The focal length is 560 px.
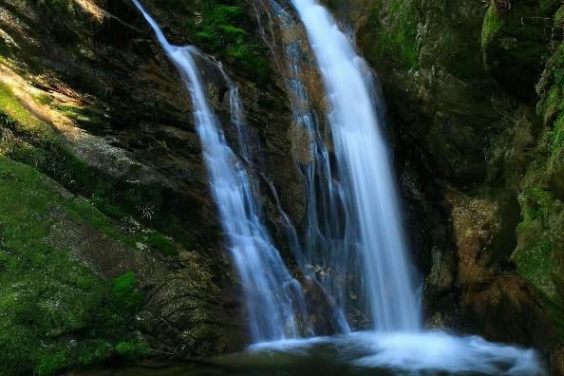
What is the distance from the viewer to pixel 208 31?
12.2m

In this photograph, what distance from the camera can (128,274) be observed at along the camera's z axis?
25.4ft

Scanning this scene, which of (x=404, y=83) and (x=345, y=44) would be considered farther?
(x=345, y=44)

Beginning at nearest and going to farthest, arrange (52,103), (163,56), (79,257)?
(79,257), (52,103), (163,56)

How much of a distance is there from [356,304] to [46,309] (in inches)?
192

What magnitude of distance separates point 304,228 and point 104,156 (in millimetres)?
3611

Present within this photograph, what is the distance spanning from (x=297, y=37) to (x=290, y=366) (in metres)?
7.75

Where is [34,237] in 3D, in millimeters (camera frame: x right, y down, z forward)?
(-3340, 673, 7467)

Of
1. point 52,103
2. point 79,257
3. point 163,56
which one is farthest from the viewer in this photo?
point 163,56

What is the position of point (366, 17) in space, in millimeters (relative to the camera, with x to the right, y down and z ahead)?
(1755, -3534, 11783)

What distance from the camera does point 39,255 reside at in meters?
7.33

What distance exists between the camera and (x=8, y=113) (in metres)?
8.49

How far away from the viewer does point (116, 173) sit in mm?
8894

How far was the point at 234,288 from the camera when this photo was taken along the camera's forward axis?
861cm

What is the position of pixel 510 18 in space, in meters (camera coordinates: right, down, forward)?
(2.35, -1.75, 5.92)

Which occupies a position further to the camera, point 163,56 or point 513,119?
point 163,56

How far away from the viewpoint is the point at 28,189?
7924mm

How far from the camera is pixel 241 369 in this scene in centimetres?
712

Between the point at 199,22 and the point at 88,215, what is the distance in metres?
5.99

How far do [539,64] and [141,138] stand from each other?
6.27 meters

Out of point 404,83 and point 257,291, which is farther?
point 404,83

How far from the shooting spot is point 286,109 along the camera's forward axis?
11270mm

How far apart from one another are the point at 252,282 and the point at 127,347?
239 centimetres
